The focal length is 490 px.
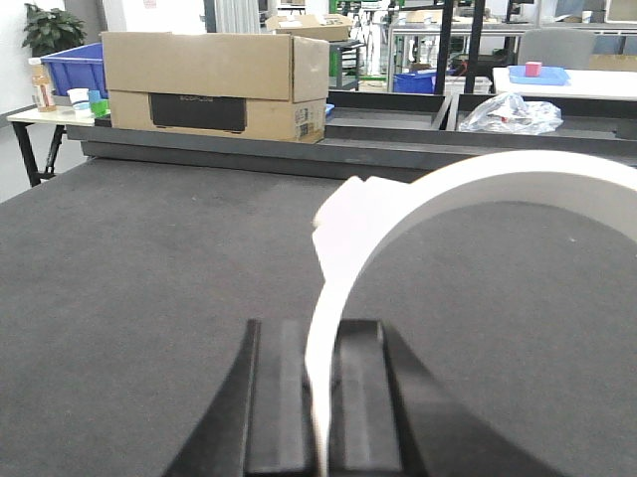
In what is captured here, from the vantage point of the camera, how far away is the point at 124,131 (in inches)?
46.25

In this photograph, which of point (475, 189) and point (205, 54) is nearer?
point (475, 189)

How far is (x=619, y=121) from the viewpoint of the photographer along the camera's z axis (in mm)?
1735

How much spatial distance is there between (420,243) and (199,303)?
0.359 m

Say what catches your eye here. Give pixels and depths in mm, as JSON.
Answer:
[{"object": "blue bin", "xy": [73, 62], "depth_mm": 1845}, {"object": "cardboard box", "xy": [215, 85], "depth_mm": 1087}]

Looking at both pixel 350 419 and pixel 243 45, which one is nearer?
pixel 350 419

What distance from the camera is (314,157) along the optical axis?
3.476 ft

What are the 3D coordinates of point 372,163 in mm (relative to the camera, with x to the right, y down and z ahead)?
(112, -122, 1025)

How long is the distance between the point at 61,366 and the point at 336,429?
581mm

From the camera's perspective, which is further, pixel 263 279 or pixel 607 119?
pixel 607 119

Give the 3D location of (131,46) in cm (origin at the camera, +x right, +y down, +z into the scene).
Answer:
(-41.7, -39.4, 111.1)

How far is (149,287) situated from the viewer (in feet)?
2.324

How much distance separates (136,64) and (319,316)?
1159mm

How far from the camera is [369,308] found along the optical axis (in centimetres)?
65.0

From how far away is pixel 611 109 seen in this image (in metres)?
1.766

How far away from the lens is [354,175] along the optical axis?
104.9cm

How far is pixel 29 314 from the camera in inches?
25.80

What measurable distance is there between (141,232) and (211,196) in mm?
176
